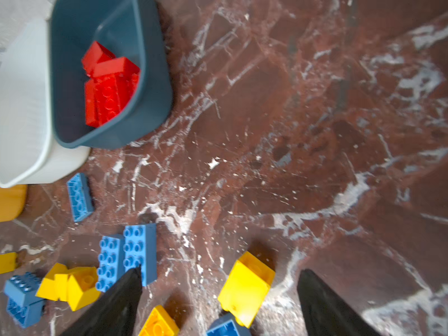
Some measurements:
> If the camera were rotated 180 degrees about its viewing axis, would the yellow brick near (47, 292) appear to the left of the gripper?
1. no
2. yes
1
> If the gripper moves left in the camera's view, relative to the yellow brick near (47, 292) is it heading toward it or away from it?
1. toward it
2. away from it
1
